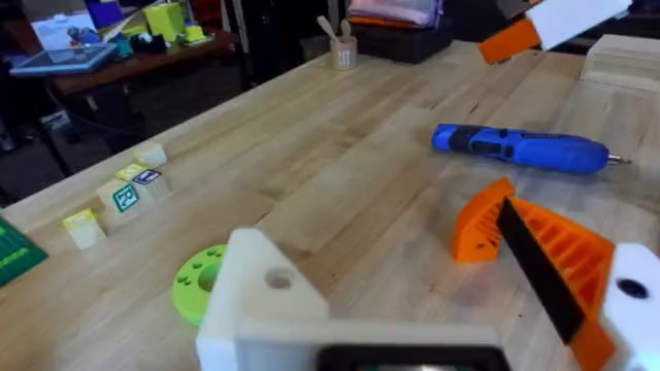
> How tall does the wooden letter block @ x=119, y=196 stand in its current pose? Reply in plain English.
I'd say 1.3 inches.
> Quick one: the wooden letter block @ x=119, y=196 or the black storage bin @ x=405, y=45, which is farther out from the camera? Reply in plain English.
The black storage bin sits farther back.
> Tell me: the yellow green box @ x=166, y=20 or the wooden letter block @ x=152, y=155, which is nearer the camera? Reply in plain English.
It looks like the wooden letter block is nearer.
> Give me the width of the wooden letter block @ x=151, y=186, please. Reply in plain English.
Approximately 1.5 inches.
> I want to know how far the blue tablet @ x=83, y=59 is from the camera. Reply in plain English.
Roughly 54.4 inches from the viewpoint.
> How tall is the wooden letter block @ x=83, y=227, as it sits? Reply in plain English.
I'd say 1.3 inches.
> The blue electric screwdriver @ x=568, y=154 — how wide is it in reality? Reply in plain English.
Best guess: 1.6 inches.
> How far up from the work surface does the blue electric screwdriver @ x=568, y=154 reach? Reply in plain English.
It stands 1.8 inches high.
